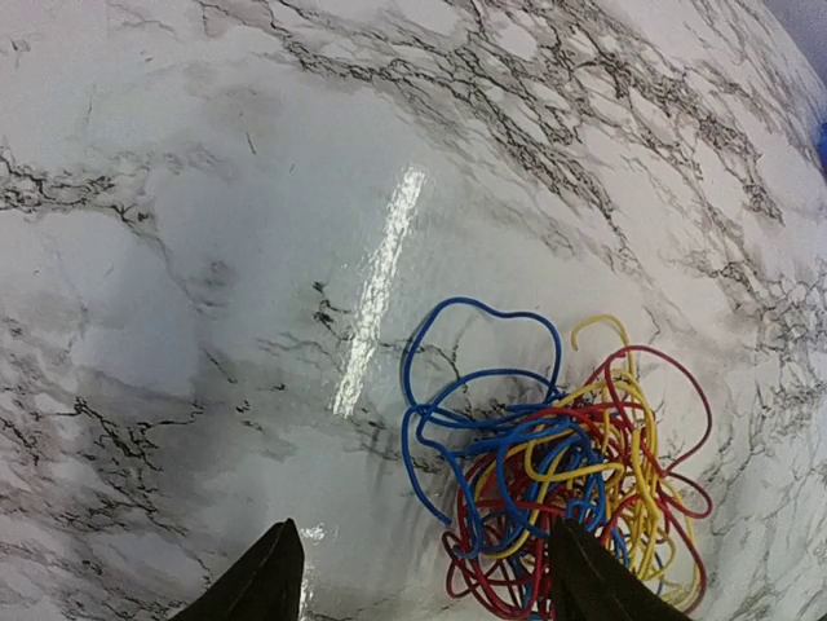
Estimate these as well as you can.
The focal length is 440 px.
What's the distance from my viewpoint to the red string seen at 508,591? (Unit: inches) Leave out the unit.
5.9

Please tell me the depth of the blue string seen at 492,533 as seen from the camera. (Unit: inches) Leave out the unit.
5.7

